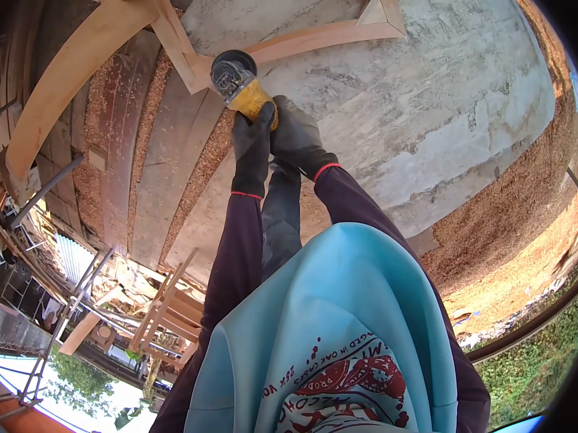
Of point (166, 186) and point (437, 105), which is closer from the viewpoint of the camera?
point (437, 105)

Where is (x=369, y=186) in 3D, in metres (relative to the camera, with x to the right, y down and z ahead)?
(0.217, -0.079, 0.566)

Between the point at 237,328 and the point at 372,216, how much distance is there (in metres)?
0.231

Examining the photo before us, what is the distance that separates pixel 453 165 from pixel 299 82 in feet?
1.484

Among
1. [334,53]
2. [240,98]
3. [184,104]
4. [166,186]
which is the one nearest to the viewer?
[240,98]

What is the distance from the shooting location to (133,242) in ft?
5.261

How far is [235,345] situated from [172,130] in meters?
1.046

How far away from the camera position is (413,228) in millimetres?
635

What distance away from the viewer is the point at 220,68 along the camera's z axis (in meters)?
0.312

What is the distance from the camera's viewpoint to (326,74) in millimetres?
395

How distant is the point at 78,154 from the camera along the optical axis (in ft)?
3.121

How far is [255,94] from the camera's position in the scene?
1.080 ft

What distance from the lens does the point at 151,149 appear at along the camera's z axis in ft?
3.201

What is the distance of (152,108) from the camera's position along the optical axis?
83.2cm

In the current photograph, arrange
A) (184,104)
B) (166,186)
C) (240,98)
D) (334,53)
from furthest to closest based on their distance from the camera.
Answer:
(166,186)
(184,104)
(334,53)
(240,98)

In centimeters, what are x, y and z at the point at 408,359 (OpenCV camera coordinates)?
(10.1, 11.5, 13.3)

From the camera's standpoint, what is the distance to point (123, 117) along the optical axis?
82.8 cm

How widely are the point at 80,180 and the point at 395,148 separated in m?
1.918

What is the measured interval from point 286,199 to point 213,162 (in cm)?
52.7

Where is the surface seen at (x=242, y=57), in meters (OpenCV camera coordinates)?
(-0.081, -0.307, 0.339)

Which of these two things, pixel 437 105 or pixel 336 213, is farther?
pixel 437 105

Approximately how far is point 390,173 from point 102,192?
1822 millimetres
